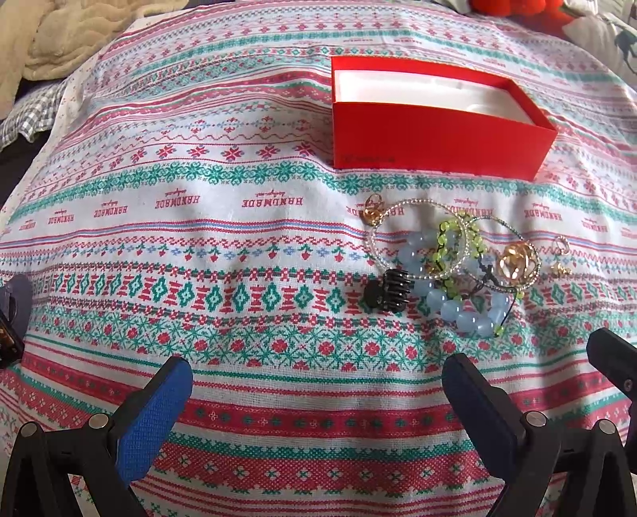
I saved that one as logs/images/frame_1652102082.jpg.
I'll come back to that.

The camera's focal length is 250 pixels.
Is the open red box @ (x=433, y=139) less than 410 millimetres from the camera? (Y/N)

Y

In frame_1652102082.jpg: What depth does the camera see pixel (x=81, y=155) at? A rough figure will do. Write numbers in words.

two hundred thirty-seven millimetres

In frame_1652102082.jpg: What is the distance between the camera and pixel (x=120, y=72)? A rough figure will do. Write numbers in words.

three hundred sixty-five millimetres

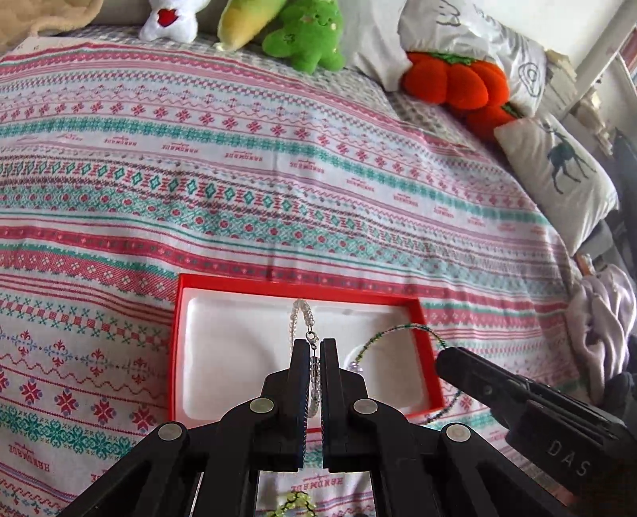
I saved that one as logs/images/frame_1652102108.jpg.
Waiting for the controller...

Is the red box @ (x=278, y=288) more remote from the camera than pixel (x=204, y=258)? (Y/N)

N

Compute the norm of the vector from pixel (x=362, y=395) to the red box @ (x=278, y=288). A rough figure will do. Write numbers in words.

one hundred twelve millimetres

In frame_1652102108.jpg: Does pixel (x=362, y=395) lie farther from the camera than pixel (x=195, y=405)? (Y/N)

N

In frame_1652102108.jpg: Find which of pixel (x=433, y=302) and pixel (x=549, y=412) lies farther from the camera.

pixel (x=433, y=302)

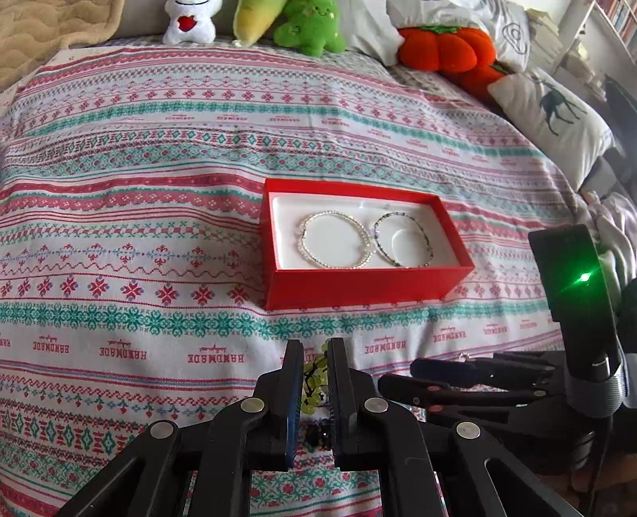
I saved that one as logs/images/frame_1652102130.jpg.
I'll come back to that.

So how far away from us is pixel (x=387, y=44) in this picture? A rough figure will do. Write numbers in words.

six hundred thirty-four millimetres

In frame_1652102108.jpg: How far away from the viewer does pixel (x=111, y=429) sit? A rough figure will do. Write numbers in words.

one hundred thirty millimetres

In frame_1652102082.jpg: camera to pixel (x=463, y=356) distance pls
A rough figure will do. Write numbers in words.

ninety-eight millimetres

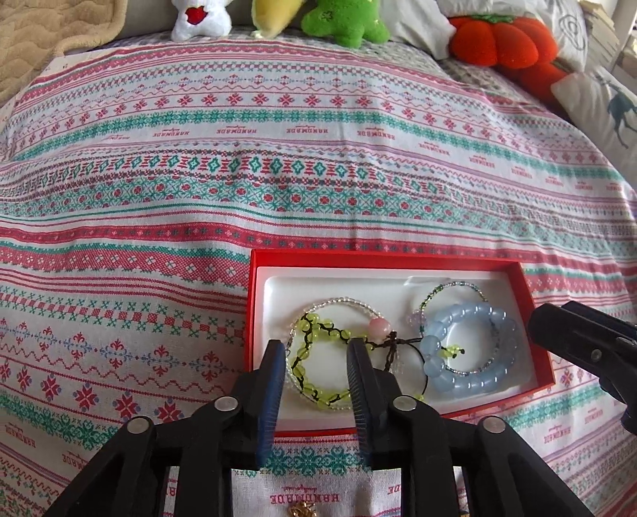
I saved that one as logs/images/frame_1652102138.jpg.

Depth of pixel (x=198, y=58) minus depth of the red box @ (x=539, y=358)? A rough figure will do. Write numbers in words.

one hundred thirty-seven millimetres

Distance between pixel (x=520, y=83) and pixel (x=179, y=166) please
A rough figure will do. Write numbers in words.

eight hundred thirty millimetres

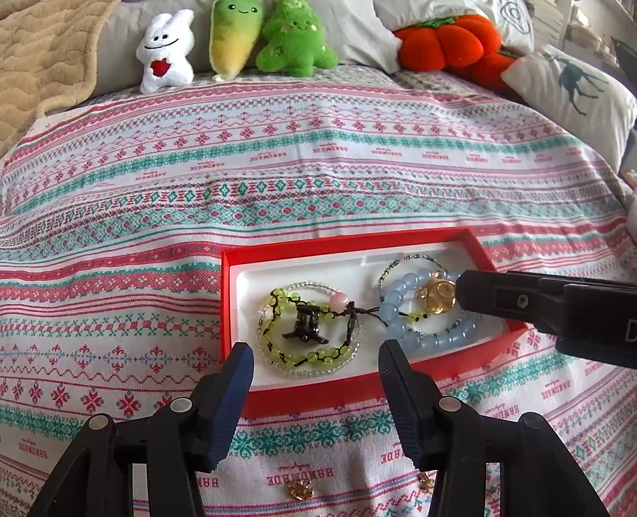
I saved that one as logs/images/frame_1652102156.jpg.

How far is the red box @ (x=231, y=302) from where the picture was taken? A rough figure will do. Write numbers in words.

one hundred sixty-nine millimetres

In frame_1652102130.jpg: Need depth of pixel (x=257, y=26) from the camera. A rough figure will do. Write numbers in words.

four hundred fifty-six millimetres

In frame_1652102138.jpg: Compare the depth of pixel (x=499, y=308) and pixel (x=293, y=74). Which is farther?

pixel (x=293, y=74)

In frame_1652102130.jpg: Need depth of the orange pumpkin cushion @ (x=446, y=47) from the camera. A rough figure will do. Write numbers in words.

five hundred ninety-five millimetres

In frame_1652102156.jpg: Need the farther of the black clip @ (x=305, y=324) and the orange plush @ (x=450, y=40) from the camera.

the orange plush

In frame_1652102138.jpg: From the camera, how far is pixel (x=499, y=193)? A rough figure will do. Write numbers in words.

two hundred ninety-two millimetres

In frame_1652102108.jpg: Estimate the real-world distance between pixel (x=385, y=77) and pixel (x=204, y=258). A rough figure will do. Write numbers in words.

six hundred eighty-one millimetres

